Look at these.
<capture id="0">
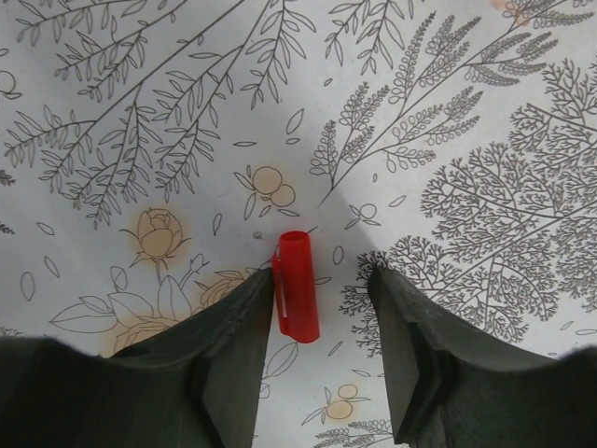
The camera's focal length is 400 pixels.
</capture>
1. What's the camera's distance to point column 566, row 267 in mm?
144 mm
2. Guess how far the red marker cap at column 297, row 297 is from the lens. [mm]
148 mm
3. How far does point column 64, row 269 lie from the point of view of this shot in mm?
155 mm
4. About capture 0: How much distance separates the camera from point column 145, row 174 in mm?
141 mm
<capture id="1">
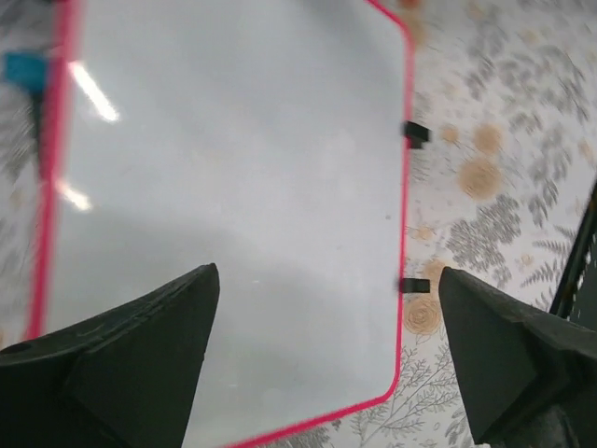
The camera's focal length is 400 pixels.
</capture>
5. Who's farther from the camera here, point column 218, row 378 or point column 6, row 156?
point column 6, row 156
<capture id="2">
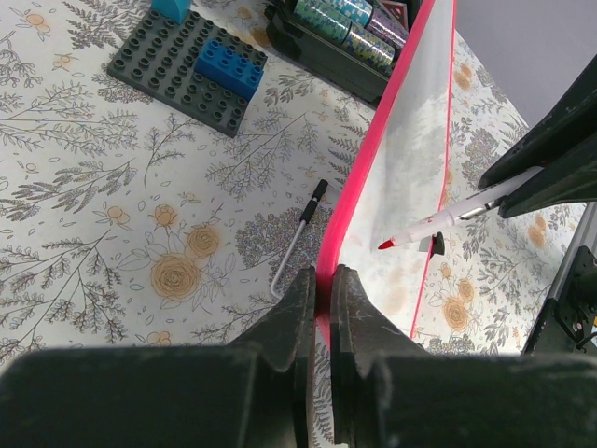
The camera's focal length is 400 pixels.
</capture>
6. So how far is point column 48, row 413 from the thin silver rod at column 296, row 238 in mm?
376 mm
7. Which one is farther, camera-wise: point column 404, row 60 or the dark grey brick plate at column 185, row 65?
the dark grey brick plate at column 185, row 65
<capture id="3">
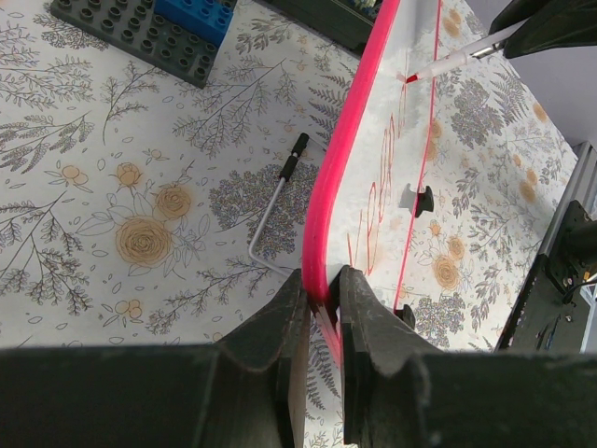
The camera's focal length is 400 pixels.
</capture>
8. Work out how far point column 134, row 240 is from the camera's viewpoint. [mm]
314 mm
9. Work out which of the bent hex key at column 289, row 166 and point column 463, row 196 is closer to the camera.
the bent hex key at column 289, row 166
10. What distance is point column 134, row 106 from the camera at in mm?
350 mm
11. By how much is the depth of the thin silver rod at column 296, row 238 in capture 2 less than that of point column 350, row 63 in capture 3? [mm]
92 mm
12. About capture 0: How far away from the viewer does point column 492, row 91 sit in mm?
124 mm
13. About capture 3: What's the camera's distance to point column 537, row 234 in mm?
581 mm
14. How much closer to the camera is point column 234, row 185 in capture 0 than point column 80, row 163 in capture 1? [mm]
60 mm
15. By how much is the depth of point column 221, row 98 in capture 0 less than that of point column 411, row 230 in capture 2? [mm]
49 mm
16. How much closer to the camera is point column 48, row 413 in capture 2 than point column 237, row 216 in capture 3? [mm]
328 mm
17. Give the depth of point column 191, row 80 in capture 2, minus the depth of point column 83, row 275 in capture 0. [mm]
261 mm
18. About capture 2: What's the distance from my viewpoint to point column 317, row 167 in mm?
460 mm
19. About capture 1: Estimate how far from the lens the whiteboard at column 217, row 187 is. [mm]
246 mm
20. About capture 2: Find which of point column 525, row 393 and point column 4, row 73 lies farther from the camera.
point column 4, row 73
